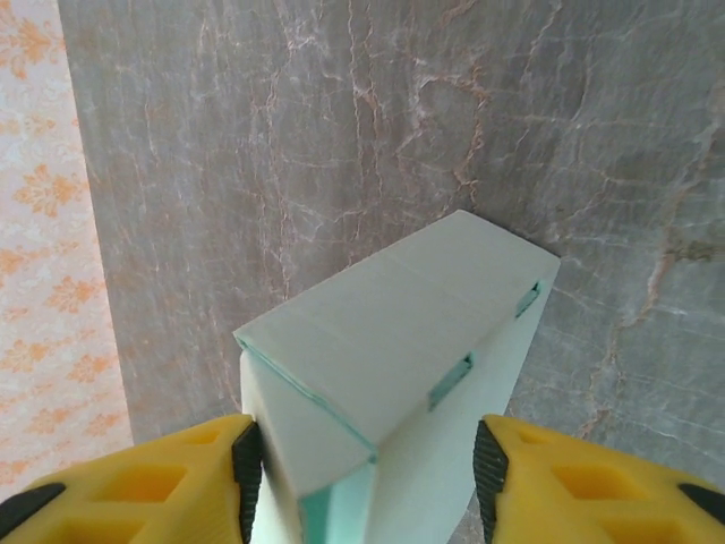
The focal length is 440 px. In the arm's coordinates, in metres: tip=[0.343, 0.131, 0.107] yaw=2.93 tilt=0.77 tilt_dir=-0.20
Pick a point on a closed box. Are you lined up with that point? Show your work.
Closed box: pixel (397, 319)
Where the gripper would land, going straight down: (368, 434)
Error right in the image ≈ -0.011 m, ignoring height (the point only appears right of the landing spot because of the viewpoint)
Error up in the image ≈ 0.013 m
Image right, in the arm's axes = (cos(yaw), sin(yaw)) = (cos(2.93), sin(2.93)) = (-0.978, 0.210)
Image up, in the arm's axes = (-sin(yaw), cos(yaw)) = (-0.210, -0.978)
Move = error right · image right + error up · image up = -0.011 · (-0.978, 0.210) + 0.013 · (-0.210, -0.978) = (0.008, -0.015) m
Target = tip + move = (0.343, 0.131) + (0.008, -0.015) = (0.351, 0.116) m
Length of the move = √(0.008² + (-0.015)²) = 0.017 m
Lined up (within 0.02 m)? 0.017 < 0.02, so yes
